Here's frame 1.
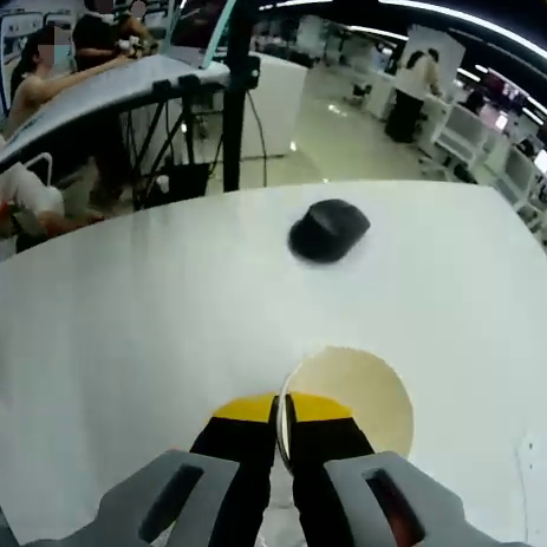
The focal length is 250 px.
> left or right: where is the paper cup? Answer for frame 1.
Right.
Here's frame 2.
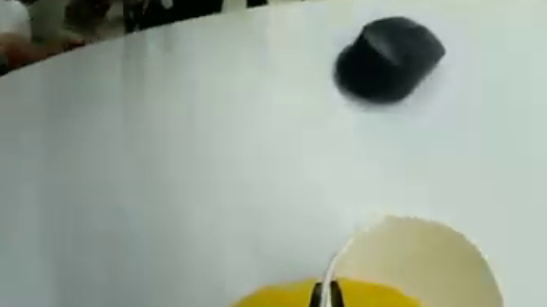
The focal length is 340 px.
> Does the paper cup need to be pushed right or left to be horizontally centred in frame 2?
Left.
